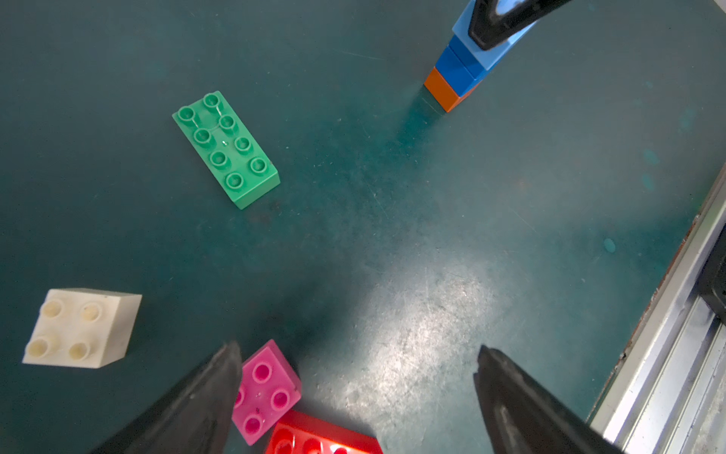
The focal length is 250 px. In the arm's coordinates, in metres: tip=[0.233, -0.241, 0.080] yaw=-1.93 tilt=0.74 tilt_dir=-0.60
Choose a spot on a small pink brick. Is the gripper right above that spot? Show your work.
Small pink brick: pixel (270, 386)
Spot straight below the gripper: (338, 334)
Error right in the picture ≈ -0.036 m
Error up in the picture ≈ -0.020 m
Picture right, in the arm's axes = (cos(yaw), sin(yaw)) = (cos(-1.93), sin(-1.93)) = (-0.352, -0.936)
Picture up, in the arm's axes = (-sin(yaw), cos(yaw)) = (0.936, -0.352)
Move = error right × picture right + error up × picture up = -0.036 × (-0.352, -0.936) + (-0.020) × (0.936, -0.352) = (-0.006, 0.041) m
New position = tip + move = (0.233, -0.241) + (-0.006, 0.041) = (0.227, -0.200) m
Length of the move = √((-0.006)² + 0.041²) = 0.041 m
Lined up (within 0.02 m)? 0.041 ≥ 0.02, so no
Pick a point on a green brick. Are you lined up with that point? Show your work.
Green brick: pixel (228, 148)
Spot straight below the gripper: (338, 334)
Error right in the picture ≈ -0.071 m
Error up in the picture ≈ 0.103 m
Picture right, in the arm's axes = (cos(yaw), sin(yaw)) = (cos(-1.93), sin(-1.93)) = (-0.352, -0.936)
Picture up, in the arm's axes = (-sin(yaw), cos(yaw)) = (0.936, -0.352)
Move = error right × picture right + error up × picture up = -0.071 × (-0.352, -0.936) + 0.103 × (0.936, -0.352) = (0.121, 0.030) m
New position = tip + move = (0.233, -0.241) + (0.121, 0.030) = (0.354, -0.211) m
Length of the move = √(0.121² + 0.030²) = 0.125 m
Lined up (within 0.02 m)? 0.125 ≥ 0.02, so no
